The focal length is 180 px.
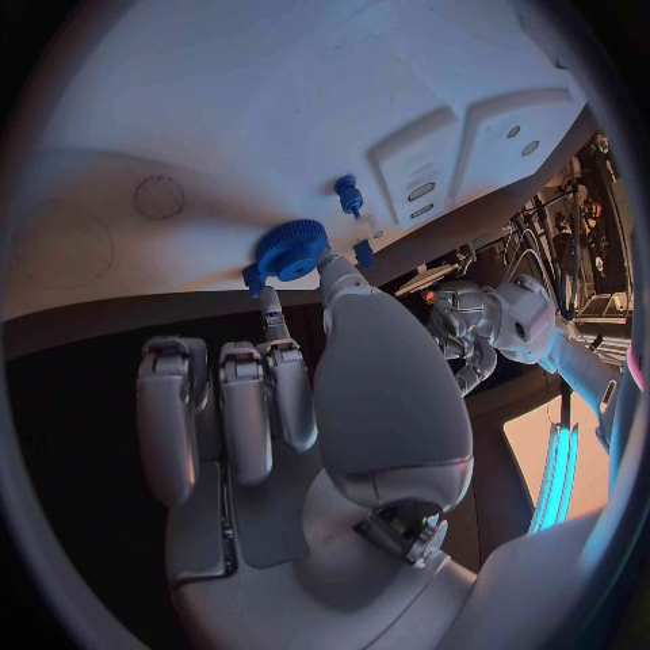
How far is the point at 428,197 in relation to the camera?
0.12 metres

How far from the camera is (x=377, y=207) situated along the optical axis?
0.447 feet

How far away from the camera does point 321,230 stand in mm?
129

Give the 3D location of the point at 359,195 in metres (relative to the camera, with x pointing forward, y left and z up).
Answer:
(0.094, -0.023, 0.060)

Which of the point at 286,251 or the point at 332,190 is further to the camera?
the point at 286,251

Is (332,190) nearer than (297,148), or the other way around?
(297,148)

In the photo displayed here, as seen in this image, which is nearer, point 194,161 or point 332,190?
point 194,161

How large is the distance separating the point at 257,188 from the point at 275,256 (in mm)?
52

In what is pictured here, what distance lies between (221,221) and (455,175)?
0.17 m

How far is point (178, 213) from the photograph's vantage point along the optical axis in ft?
0.21

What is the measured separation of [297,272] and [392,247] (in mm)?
180

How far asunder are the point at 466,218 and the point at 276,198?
0.31 m

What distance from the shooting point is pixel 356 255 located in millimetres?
199

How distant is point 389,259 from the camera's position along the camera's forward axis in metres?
0.32

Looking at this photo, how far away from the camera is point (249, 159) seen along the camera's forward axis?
0.201 feet

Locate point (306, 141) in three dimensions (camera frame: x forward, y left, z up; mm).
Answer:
(64, 6, 63)

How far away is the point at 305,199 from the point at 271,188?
0.03 meters

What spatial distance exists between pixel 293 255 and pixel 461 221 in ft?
0.96

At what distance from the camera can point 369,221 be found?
149mm

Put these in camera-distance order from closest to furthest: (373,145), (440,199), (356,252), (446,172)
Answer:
(373,145)
(446,172)
(440,199)
(356,252)

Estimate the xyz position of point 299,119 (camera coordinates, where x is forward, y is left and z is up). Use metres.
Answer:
(0.053, 0.008, 0.063)

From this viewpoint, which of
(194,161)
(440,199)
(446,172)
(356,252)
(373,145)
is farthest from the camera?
(356,252)

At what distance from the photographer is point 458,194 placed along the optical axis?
0.13 metres
